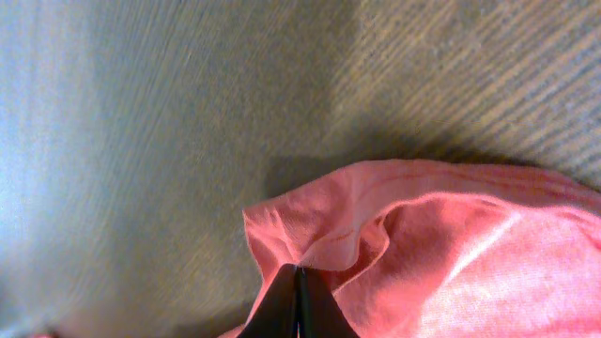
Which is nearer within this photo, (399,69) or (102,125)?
(399,69)

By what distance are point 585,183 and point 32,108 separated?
14.17 inches

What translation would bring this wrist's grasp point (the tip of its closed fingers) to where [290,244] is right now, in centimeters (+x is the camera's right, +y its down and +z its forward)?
(-0.3, -0.4, 2.6)

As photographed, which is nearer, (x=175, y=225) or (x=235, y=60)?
(x=235, y=60)

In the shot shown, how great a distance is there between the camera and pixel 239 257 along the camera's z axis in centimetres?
15.3

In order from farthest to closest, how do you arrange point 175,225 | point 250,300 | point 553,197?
point 175,225 > point 250,300 > point 553,197

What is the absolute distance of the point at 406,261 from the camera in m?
0.100

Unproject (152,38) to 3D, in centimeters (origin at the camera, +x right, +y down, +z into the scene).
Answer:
(-7.3, -6.5, 15.2)

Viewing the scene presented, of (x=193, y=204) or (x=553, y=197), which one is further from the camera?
(x=193, y=204)

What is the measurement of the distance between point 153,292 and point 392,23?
0.736ft

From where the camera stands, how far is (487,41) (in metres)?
0.078

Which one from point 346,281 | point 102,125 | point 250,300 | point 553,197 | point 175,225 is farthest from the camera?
point 102,125

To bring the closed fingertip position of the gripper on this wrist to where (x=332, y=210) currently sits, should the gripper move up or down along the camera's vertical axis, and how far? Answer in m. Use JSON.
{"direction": "up", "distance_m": 0.019}

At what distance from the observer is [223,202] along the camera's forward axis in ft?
0.493

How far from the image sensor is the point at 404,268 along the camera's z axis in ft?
0.331

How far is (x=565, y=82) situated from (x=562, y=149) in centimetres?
1.6

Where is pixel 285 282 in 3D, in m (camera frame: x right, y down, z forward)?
(-0.003, 0.029, 0.078)

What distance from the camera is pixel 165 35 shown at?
0.145m

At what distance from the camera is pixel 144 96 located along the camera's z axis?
0.547 feet

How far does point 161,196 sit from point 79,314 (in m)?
0.259

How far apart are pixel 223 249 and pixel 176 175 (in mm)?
48

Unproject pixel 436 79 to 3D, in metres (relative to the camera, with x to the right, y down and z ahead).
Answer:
(0.039, -0.025, 0.086)

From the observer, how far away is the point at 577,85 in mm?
70

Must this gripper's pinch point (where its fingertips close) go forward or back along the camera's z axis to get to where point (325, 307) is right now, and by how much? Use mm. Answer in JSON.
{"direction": "back", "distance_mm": 30}

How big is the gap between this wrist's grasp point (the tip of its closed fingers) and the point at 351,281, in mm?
24

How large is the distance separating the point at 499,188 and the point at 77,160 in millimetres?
274

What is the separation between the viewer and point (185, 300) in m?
0.193
